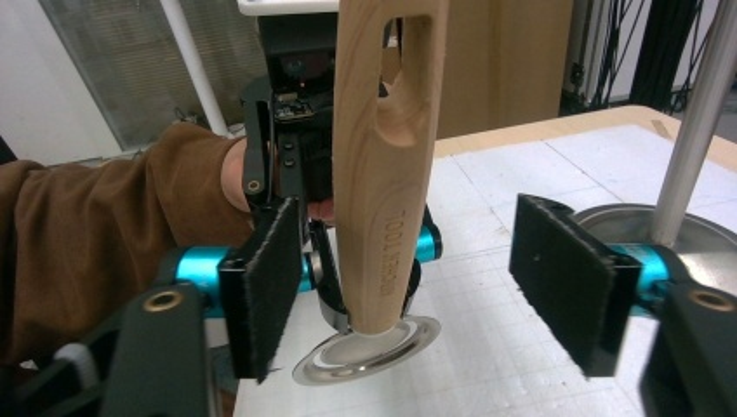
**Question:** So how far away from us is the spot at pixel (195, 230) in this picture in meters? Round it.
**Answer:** 0.26

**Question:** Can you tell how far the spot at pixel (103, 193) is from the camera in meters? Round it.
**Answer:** 0.27

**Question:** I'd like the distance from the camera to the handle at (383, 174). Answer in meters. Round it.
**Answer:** 0.09

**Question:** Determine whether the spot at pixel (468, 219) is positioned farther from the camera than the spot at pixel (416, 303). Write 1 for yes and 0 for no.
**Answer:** 1

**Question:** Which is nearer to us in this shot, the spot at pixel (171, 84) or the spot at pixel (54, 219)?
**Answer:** spot at pixel (54, 219)

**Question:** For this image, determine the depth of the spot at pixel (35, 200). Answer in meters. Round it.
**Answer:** 0.28

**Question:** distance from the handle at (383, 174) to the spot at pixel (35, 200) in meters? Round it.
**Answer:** 0.32

